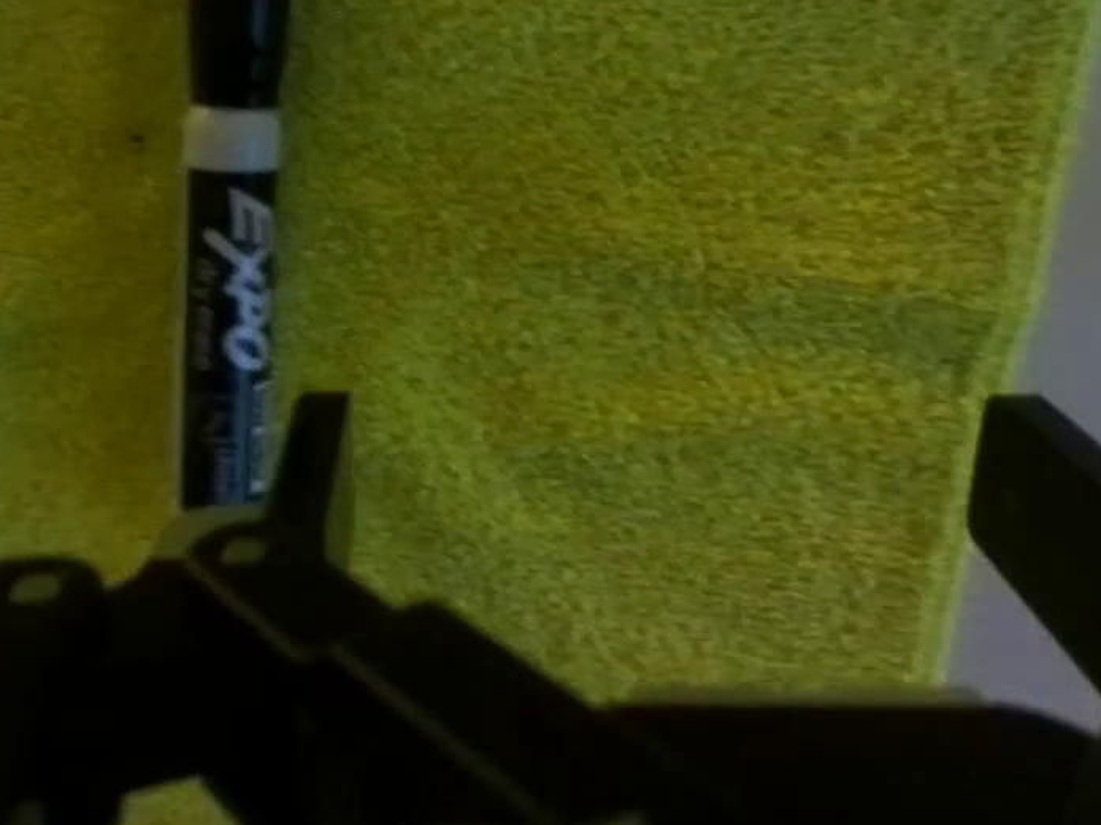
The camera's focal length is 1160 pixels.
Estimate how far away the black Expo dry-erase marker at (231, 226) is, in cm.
20.2
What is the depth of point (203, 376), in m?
0.216
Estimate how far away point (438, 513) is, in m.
0.233
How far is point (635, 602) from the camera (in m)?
0.229
